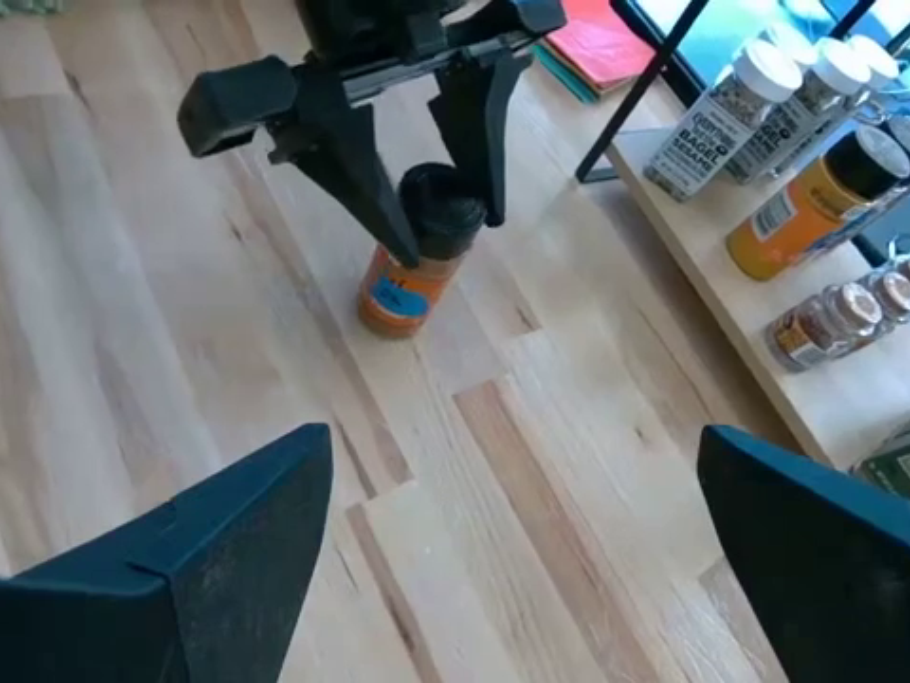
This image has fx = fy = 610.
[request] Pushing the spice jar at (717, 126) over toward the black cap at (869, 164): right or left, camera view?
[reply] Right.
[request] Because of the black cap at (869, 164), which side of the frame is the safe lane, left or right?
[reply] Left.
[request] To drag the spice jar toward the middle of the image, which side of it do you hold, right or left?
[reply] Left.
